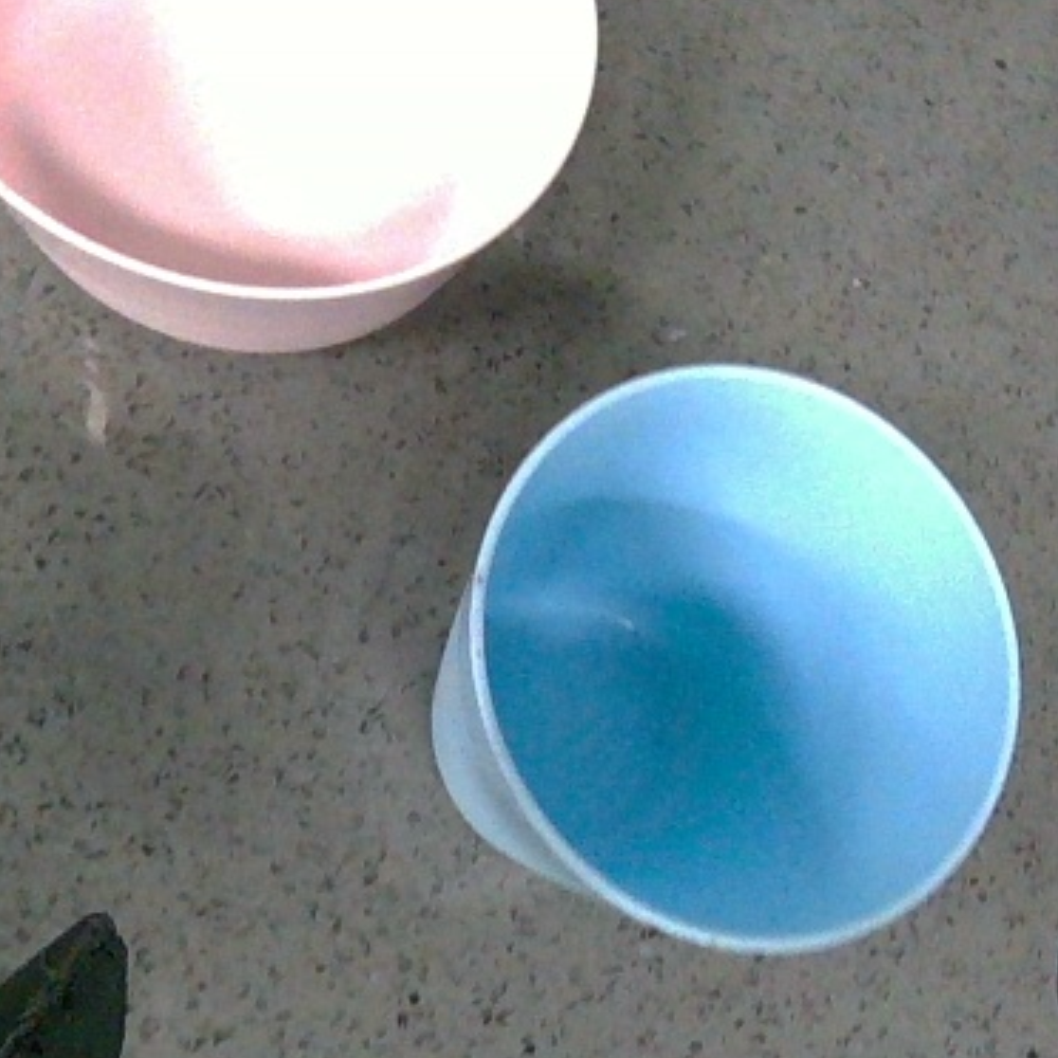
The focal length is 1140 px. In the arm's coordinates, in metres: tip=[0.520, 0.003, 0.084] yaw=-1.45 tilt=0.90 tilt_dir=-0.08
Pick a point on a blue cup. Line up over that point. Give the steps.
Blue cup: at (800, 723)
Where the gripper would land: (378, 1019)
Error right in the image ~ 0.060 m
Error up in the image ~ 0.047 m
Image right, in the arm's axes = (cos(yaw), sin(yaw)) = (cos(-1.45), sin(-1.45)) = (0.121, -0.993)
Image up, in the arm's axes = (-sin(yaw), cos(yaw)) = (0.993, 0.121)
Move = error right * image right + error up * image up = 0.060 * (0.121, -0.993) + 0.047 * (0.993, 0.121) = (0.054, -0.054) m
Target = tip + move = (0.520, 0.003) + (0.054, -0.054) = (0.574, -0.051) m
Length of the move = sqrt(0.054**2 + (-0.054)**2) = 0.076 m
Lined up before moving (within 0.02 m)? 0.076 >= 0.02, so no
